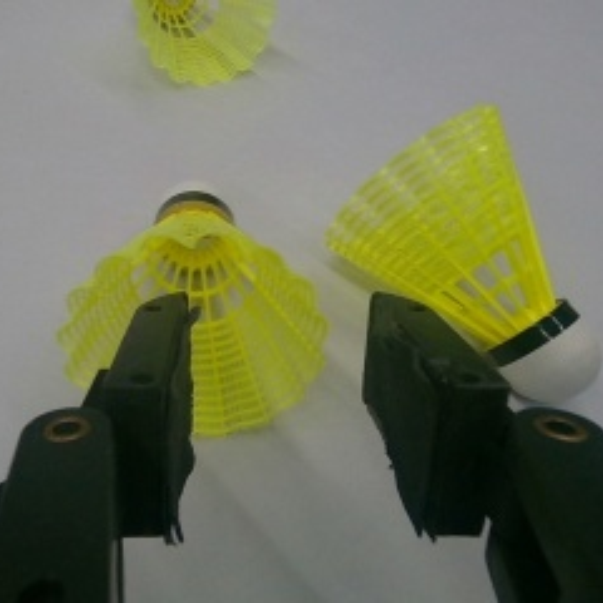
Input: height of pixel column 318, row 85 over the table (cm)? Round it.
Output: 0
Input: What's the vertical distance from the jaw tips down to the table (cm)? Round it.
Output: 5
